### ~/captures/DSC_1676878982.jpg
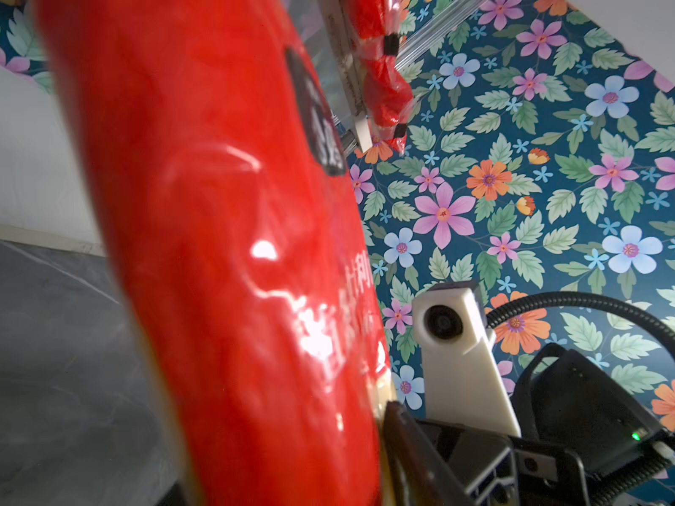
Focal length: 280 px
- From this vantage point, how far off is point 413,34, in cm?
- about 70.5 cm
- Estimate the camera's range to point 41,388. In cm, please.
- about 20.9 cm
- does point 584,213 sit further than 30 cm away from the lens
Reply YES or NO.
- YES
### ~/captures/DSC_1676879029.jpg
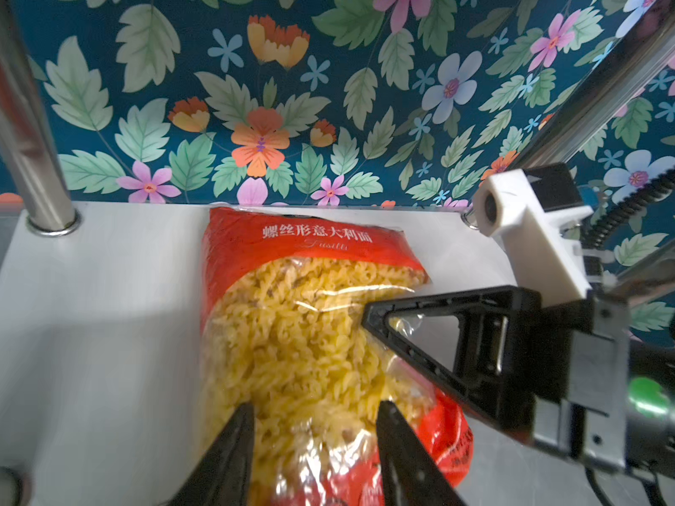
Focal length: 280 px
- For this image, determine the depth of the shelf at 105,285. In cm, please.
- about 17.7 cm
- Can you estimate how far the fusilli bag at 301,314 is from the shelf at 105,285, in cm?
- about 13.7 cm
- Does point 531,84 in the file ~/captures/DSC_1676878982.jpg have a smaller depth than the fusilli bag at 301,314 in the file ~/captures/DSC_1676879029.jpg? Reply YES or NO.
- NO
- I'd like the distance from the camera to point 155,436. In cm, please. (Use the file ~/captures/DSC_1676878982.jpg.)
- about 26.8 cm
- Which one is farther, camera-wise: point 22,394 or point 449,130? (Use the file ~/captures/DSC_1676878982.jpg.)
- point 449,130
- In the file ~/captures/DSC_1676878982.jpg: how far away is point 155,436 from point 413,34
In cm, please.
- about 87.6 cm
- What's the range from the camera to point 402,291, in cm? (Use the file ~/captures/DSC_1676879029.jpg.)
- about 18.3 cm
